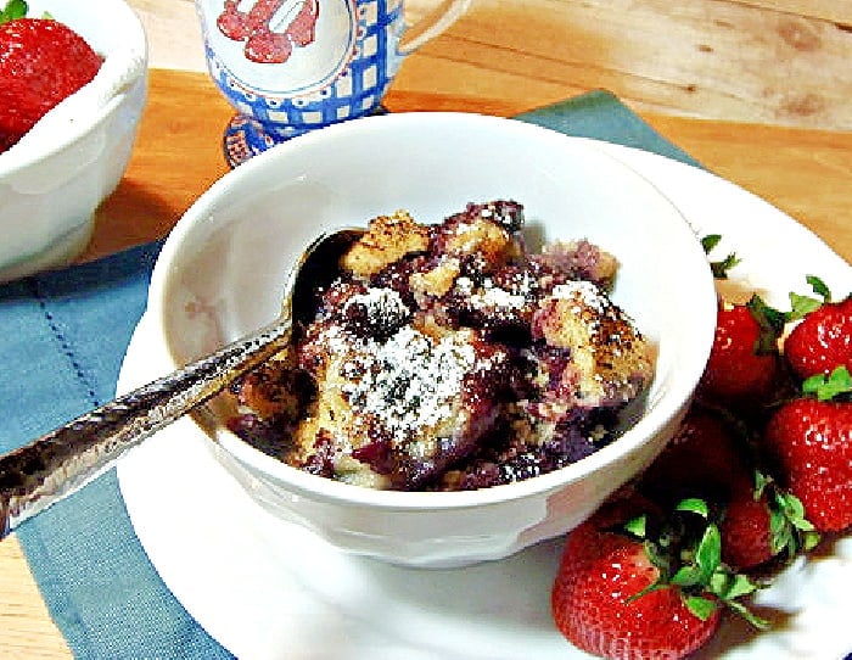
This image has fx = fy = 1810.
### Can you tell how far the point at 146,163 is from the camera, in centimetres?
60.0

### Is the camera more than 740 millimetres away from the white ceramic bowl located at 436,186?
no

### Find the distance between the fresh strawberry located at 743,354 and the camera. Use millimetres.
454

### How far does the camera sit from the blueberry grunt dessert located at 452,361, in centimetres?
43.1

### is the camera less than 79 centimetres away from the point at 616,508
yes

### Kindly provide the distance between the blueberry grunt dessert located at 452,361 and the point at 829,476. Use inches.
3.7

